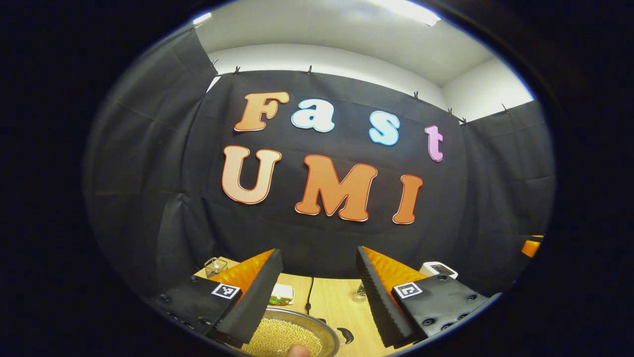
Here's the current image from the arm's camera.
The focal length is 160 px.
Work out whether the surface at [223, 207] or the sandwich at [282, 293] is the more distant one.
surface at [223, 207]
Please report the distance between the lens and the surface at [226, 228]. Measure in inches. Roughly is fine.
27
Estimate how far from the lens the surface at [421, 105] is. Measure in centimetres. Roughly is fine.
85
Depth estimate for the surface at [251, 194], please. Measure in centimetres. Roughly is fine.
71
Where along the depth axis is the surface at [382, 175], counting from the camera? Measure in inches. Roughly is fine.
29
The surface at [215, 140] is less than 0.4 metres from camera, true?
no
